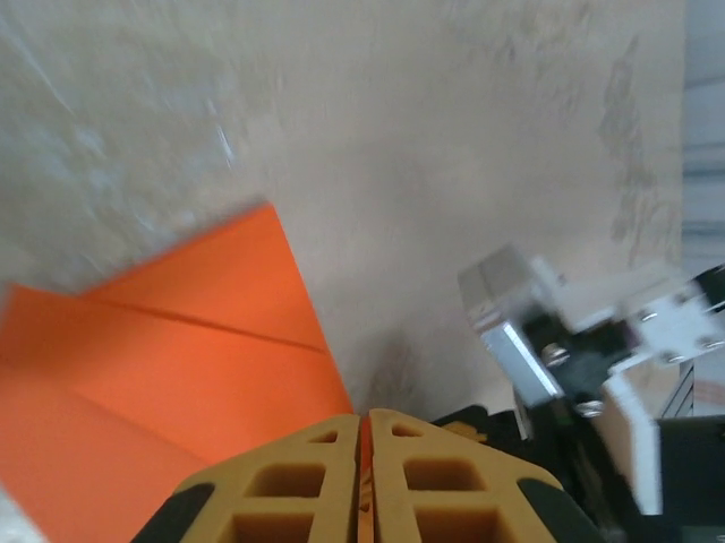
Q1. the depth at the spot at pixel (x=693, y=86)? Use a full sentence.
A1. Looking through the camera, the spot at pixel (x=693, y=86) is about 504 millimeters away.

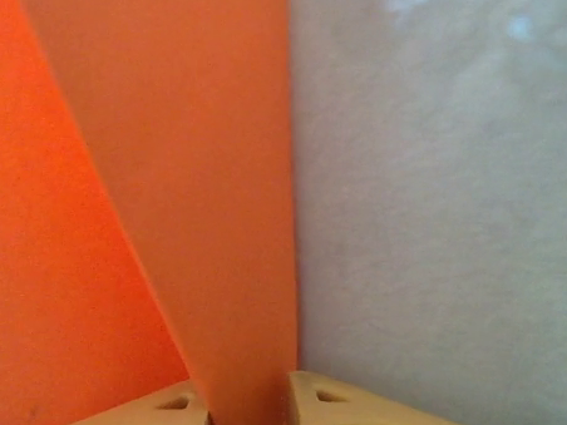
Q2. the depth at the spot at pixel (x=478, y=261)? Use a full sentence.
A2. Looking through the camera, the spot at pixel (x=478, y=261) is about 78 millimeters away.

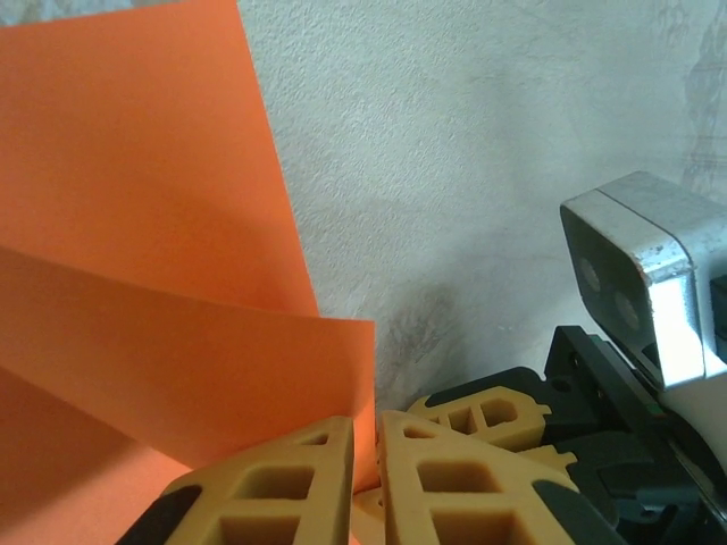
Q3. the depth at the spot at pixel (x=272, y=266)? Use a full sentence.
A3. Looking through the camera, the spot at pixel (x=272, y=266) is about 103 millimeters away.

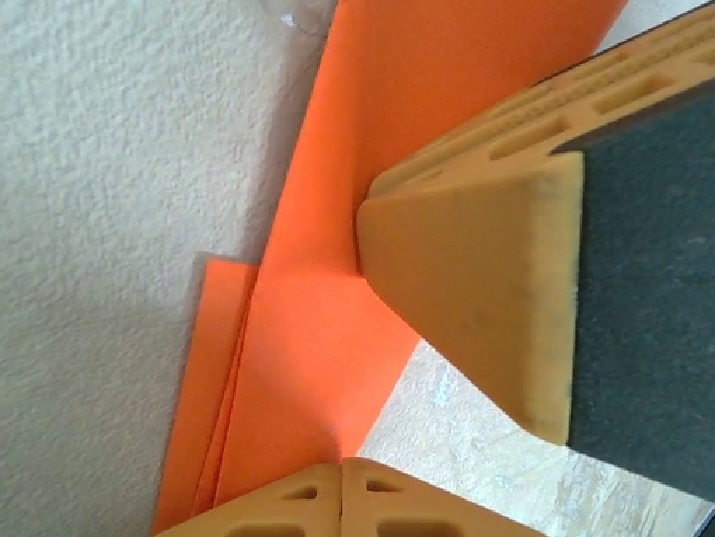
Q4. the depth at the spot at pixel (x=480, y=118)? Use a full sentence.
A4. Looking through the camera, the spot at pixel (x=480, y=118) is about 95 millimeters away.

